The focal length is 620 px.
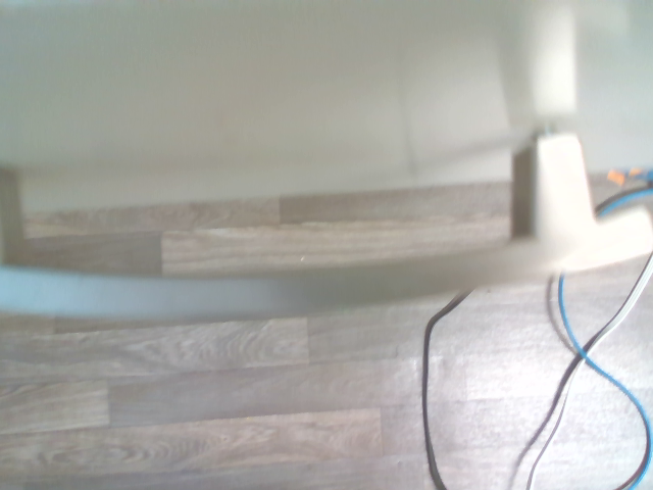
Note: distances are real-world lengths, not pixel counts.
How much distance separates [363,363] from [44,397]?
435mm

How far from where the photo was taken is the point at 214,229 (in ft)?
2.823

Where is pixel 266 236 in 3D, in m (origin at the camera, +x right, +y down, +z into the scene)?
(-0.086, -0.005, 0.863)

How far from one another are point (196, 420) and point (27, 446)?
228 mm

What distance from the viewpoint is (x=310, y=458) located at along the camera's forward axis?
85.4 cm

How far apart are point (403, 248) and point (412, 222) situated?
4.0 cm

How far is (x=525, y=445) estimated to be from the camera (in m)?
0.867

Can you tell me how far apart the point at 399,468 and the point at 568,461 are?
23.7 centimetres

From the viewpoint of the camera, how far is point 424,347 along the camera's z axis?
0.865 metres

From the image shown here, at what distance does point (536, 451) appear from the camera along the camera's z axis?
86.7cm

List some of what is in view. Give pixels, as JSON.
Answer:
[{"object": "handle bar", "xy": [256, 290]}]

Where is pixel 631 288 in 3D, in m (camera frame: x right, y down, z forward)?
(0.426, 0.068, 0.879)

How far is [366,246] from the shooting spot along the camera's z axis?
867 mm

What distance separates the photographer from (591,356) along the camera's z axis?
0.874 m

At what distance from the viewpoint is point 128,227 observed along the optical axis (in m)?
0.856
